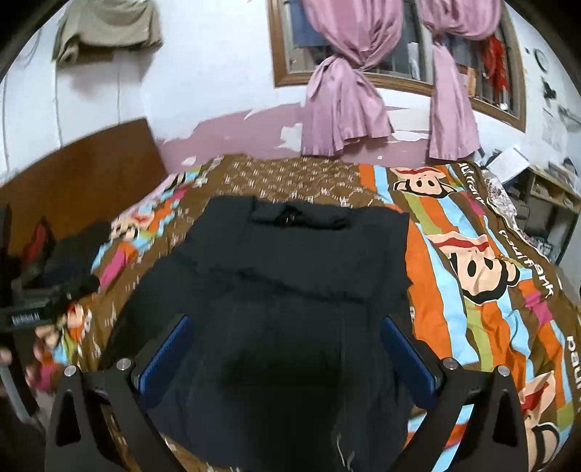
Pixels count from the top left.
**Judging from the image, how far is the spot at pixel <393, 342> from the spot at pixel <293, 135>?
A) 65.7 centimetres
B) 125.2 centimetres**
B) 125.2 centimetres

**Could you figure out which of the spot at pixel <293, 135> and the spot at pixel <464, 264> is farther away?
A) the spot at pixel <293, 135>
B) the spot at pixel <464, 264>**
A) the spot at pixel <293, 135>

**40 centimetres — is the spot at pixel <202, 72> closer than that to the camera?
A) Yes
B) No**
B) No

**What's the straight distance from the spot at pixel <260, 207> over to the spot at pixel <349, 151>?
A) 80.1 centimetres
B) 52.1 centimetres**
A) 80.1 centimetres

